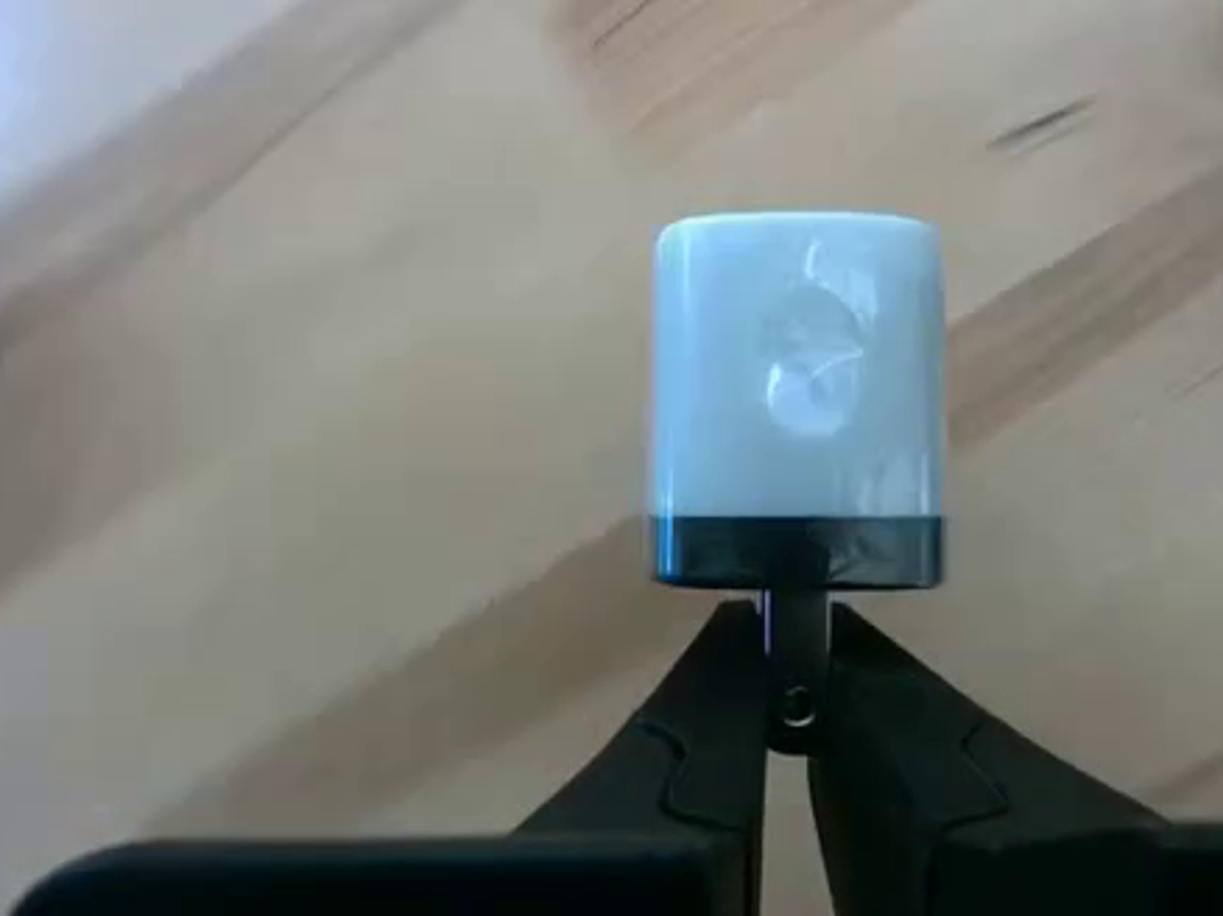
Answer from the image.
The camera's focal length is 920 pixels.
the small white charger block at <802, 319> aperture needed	2.9 cm
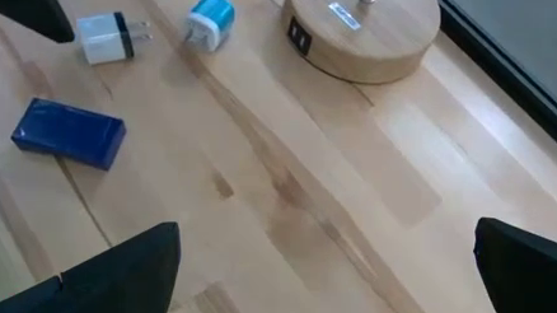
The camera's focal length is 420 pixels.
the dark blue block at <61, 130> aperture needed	3.5 cm
